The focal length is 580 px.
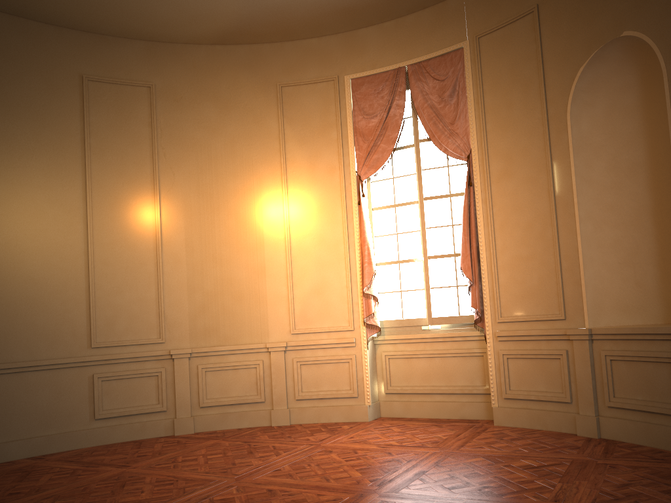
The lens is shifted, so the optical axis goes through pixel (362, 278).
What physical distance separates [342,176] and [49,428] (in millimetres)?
3842

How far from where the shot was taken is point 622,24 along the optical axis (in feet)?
14.6

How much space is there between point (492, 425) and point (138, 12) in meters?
5.32

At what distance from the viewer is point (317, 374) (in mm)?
6291

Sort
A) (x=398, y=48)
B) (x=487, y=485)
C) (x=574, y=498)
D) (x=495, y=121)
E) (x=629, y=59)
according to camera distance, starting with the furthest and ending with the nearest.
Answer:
(x=398, y=48) > (x=495, y=121) > (x=629, y=59) > (x=487, y=485) > (x=574, y=498)

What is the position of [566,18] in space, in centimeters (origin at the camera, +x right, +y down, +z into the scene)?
(174, -221, 495)

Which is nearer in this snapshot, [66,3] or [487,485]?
[487,485]

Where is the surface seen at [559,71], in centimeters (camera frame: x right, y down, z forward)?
(170, -179, 502)

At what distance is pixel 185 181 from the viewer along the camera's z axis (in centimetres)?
634

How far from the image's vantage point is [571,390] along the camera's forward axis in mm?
4961

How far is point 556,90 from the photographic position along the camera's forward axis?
199 inches

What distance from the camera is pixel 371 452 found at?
470 cm

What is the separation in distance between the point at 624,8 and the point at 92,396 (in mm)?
5865

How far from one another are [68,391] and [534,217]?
4.74 meters

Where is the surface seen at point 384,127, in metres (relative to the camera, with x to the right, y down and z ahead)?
(0.24, -1.61, 6.20)

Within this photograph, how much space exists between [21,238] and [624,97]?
18.4 ft

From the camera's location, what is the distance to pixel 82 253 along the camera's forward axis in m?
5.87

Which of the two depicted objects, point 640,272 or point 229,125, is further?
point 229,125

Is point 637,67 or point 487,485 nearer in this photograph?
point 487,485

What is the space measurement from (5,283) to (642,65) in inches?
233

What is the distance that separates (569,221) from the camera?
4956 millimetres

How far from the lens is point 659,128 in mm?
4709

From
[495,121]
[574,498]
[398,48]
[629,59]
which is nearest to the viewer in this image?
[574,498]
